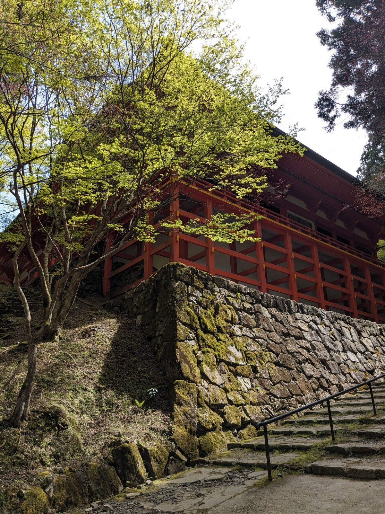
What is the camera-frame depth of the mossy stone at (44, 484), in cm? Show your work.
Edge pixels: (48, 471), (48, 497)
Physical span parallel to the image plane ≈ 31.6 cm
Apparent span = 497 - 471 = 26 px
Focal length ≈ 350 px
Depth = focal length × physical span / apparent span = 350 × 31.6 / 26 = 425.4 cm
